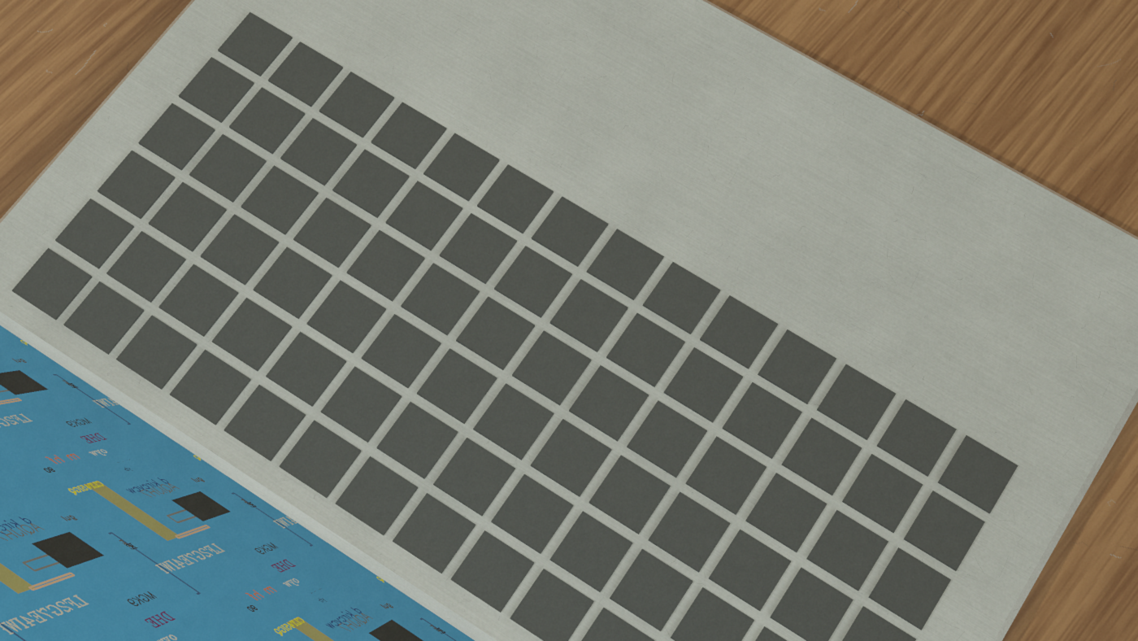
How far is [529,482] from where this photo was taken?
47.4 cm

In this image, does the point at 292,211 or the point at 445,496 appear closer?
the point at 445,496

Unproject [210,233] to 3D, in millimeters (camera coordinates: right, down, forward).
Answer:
(-104, -25, 504)

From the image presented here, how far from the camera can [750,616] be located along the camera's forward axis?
46.0 centimetres

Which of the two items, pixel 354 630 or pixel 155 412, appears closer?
pixel 354 630

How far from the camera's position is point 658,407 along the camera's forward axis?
0.482 metres

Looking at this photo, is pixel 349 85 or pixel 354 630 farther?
pixel 349 85

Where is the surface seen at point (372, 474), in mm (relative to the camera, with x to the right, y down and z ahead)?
(-53, 42, 475)

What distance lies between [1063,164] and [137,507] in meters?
0.289

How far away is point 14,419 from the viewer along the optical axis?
43.0cm

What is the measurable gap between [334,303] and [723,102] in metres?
0.130

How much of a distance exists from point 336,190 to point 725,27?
128mm

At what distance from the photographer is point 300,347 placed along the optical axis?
489mm

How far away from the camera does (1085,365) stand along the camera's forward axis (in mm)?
488

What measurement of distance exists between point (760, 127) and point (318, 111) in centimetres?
13.1

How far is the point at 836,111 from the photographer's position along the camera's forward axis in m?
0.519

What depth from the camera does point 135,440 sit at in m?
0.457
